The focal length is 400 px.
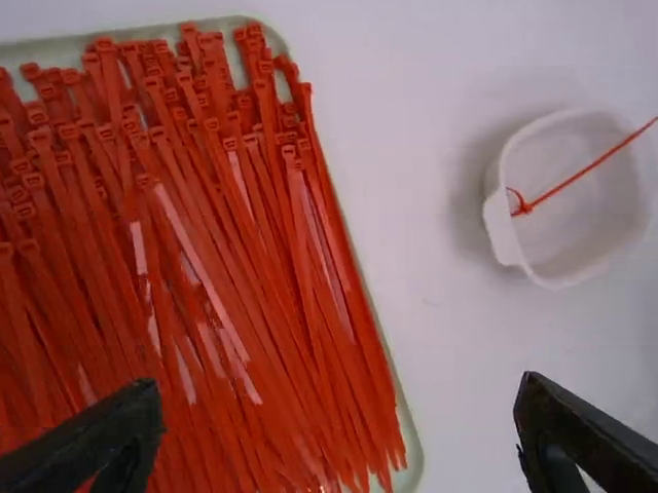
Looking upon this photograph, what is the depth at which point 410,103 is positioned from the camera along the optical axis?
0.33m

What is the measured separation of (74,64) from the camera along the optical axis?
0.23 m

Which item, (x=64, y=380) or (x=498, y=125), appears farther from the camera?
(x=498, y=125)

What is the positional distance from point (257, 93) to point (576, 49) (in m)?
0.36

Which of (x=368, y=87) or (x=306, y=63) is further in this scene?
(x=368, y=87)

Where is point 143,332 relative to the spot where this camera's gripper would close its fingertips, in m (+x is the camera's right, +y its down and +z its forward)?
(-0.113, 0.013, 0.137)

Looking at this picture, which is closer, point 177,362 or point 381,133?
point 177,362

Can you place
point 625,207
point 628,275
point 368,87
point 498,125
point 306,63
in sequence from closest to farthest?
point 306,63 → point 368,87 → point 498,125 → point 625,207 → point 628,275

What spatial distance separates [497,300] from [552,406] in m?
0.31

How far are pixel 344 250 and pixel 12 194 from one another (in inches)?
7.73

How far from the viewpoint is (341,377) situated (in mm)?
289

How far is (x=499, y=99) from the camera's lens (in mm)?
374

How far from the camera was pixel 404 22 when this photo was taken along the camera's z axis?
0.33 metres

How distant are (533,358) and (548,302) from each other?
0.06 meters

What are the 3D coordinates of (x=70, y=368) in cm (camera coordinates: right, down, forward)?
(-14.8, 6.5, 22.1)

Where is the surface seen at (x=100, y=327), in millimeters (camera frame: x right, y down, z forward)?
(-136, 44, 228)

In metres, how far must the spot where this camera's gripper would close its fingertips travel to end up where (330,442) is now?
0.22

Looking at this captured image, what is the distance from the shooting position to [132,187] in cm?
22.8

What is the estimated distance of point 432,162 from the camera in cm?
34.1

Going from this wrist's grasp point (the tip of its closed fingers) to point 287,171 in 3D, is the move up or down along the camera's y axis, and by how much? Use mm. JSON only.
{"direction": "up", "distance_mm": 88}

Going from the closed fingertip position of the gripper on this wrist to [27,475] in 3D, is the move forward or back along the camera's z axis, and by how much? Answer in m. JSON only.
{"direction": "back", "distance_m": 0.039}

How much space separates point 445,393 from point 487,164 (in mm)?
208

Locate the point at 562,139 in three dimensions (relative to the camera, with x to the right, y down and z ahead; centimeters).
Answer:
(22.7, -11.2, 40.2)

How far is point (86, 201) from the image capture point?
0.722 feet

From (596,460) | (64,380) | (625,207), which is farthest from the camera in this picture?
(625,207)

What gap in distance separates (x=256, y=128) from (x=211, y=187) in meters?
0.05

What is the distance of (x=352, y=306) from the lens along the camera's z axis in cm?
29.5
